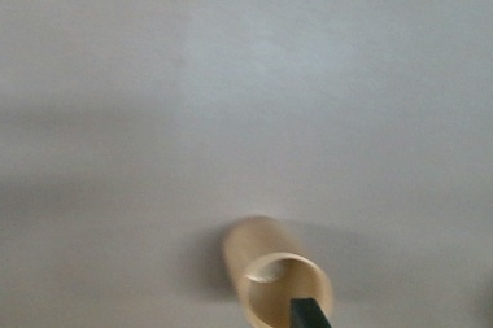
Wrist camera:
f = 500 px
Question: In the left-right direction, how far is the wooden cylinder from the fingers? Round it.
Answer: Right: 0.10 metres.

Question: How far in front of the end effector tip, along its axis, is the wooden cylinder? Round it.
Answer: Approximately 0.27 metres.

